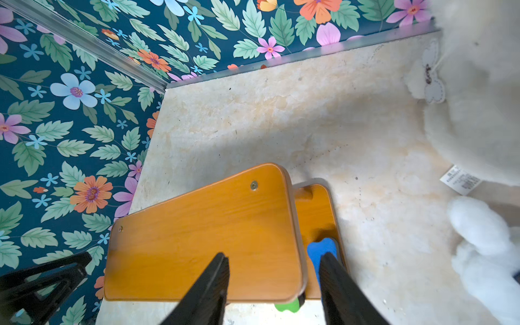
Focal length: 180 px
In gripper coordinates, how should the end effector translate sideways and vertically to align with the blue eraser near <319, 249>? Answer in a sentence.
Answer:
In gripper coordinates, pointing the fingers straight at the blue eraser near <319, 249> calls for a shift of 6.2 centimetres right and 10.7 centimetres down.
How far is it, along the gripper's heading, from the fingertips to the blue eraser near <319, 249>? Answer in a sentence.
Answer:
The axial distance from the jaws to the blue eraser near <319, 249> is 9.3 centimetres.
